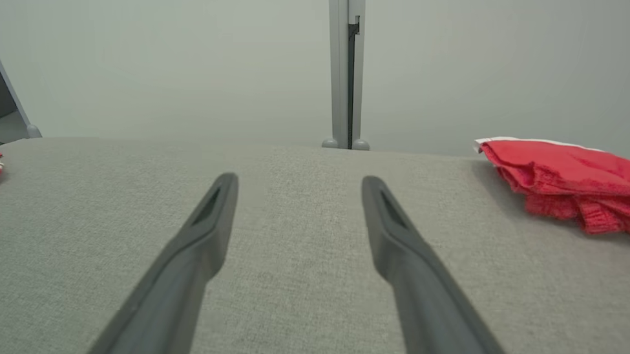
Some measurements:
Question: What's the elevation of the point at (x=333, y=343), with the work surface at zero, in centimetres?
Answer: 0.0 centimeters

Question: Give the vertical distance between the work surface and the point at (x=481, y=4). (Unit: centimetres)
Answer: 14.2 centimeters

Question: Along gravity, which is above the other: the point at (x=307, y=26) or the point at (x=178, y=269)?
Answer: The point at (x=178, y=269)

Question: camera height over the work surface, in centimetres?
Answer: 18.8 centimeters

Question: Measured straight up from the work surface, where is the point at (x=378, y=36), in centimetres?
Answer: 9.3 centimeters

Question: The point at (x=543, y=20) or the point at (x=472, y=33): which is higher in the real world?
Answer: The point at (x=543, y=20)

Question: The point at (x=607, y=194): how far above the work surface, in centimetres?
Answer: 3.8 centimeters

